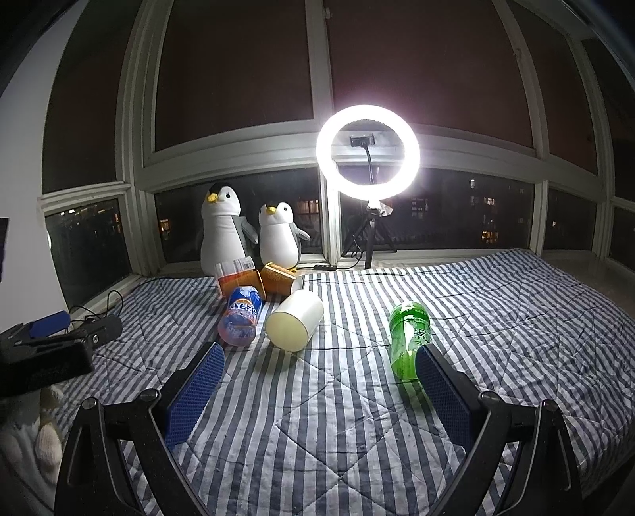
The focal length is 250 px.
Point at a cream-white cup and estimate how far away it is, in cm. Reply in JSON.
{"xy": [294, 321], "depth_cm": 34.8}
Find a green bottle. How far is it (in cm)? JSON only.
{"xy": [408, 318], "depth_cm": 32.9}
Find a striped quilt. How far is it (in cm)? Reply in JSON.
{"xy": [314, 430], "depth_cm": 23.0}
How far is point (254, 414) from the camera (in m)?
0.252
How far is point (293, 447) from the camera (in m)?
0.209
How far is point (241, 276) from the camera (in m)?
0.515
